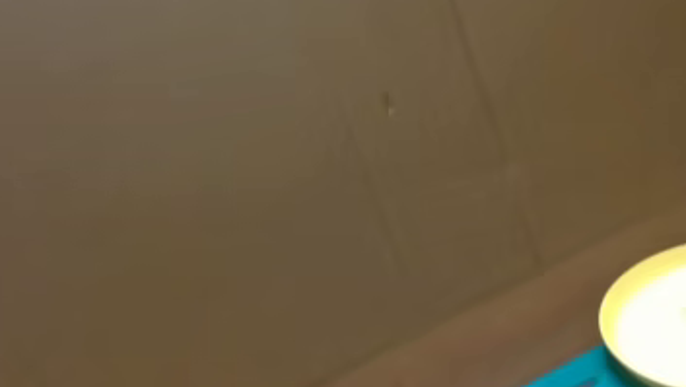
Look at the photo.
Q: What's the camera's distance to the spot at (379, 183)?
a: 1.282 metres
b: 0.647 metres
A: b
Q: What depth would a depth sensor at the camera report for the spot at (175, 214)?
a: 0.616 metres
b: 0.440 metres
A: a
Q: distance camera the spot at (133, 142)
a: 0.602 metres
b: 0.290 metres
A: a
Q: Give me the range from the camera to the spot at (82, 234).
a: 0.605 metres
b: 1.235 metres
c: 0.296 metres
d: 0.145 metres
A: a
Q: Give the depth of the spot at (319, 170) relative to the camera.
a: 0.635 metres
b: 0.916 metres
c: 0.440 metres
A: a
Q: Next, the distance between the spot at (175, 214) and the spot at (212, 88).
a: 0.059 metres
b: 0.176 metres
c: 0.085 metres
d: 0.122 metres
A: d
